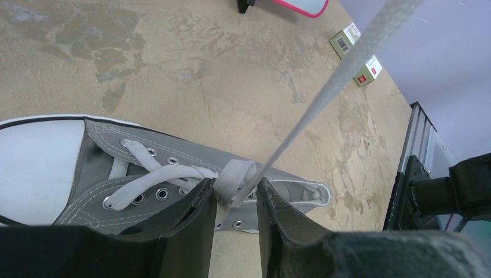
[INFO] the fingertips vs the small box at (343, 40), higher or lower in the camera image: lower
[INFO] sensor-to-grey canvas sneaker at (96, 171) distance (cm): 15
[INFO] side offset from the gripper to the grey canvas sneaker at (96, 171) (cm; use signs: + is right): -9
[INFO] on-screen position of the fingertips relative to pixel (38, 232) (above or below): above
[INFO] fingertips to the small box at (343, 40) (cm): 42
